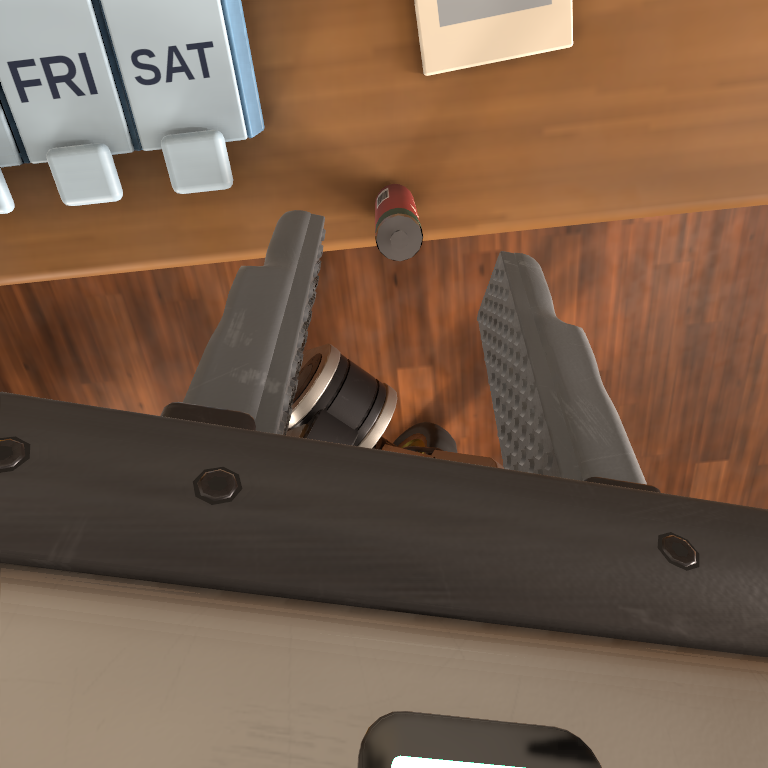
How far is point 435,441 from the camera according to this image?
3.374ft

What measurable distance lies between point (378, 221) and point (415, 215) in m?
0.012

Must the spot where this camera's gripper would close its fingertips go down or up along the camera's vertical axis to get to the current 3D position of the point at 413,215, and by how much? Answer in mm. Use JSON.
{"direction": "up", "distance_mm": 22}

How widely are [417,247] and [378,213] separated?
0.021m

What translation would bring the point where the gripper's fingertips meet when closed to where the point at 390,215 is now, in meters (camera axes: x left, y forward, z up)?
(0.003, 0.030, 0.022)

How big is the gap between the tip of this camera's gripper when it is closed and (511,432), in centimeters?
5.5

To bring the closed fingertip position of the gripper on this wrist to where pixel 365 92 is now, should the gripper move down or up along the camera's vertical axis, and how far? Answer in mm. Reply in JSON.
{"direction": "up", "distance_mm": 71}

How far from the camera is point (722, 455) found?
1210 mm

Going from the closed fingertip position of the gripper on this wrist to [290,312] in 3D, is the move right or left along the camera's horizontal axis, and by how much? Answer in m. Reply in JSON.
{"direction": "left", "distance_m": 0.022}

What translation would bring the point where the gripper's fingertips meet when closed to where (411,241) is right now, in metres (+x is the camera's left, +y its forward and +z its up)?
(-0.003, 0.031, 0.014)

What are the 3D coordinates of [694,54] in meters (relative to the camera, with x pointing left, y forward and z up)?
(-0.105, 0.200, 0.111)

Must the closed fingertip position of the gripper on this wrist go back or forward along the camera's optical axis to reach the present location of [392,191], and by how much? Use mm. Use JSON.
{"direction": "forward", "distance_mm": 57}

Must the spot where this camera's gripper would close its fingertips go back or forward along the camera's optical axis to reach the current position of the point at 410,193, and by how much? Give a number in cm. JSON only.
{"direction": "forward", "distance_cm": 6.6}

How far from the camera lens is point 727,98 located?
207 millimetres

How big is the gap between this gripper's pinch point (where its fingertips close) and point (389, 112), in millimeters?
88

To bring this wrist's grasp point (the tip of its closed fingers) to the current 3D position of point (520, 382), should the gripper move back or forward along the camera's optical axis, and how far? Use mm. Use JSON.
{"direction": "back", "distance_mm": 37}

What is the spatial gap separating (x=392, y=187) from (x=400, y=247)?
4.4cm

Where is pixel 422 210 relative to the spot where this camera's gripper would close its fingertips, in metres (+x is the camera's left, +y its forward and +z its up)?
(-0.009, 0.075, 0.036)

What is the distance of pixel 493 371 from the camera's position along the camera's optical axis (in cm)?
13.4

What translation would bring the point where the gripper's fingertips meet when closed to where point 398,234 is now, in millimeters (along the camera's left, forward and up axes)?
(1, 28, 16)
